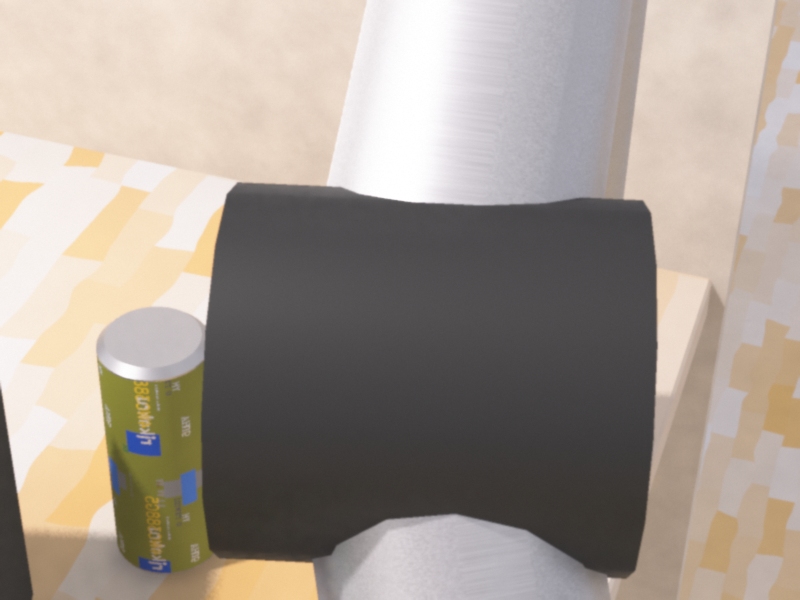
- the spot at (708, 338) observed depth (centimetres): 112.4
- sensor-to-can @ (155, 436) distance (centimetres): 83.5
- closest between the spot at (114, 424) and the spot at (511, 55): spot at (511, 55)
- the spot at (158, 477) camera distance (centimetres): 85.1
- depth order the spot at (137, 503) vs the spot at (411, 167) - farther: spot at (137, 503)
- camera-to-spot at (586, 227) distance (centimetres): 36.5
